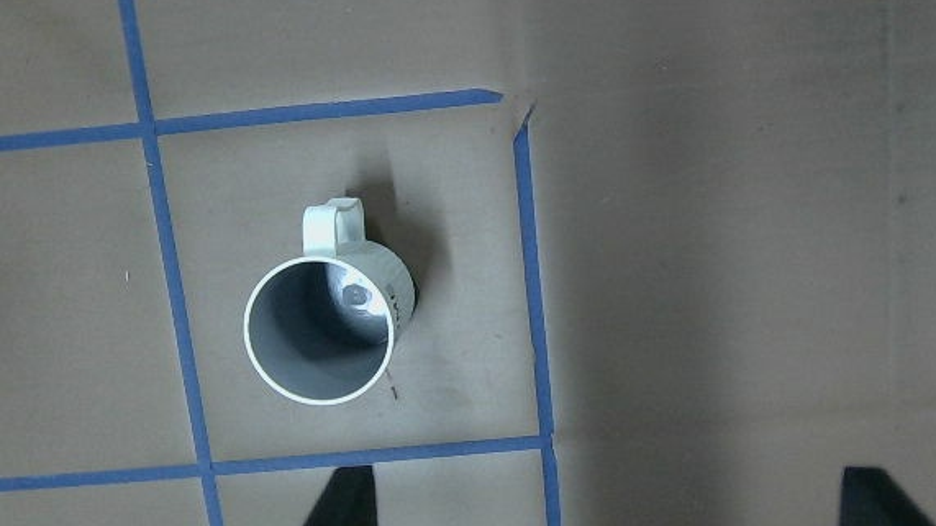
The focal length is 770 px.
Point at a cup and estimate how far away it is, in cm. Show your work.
Pixel: (325, 317)
Edges: (279, 390), (376, 243)
Size in pixels = sqrt((376 - 279)^2 + (390 - 243)^2) = 176 px
True size: about 10.7 cm
Distance from the camera = focal length * true size / size in pixels = 770 * 10.7 / 176 = 46.8 cm
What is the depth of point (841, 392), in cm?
52.3
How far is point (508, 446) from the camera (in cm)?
53.0
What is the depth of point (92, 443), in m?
0.53
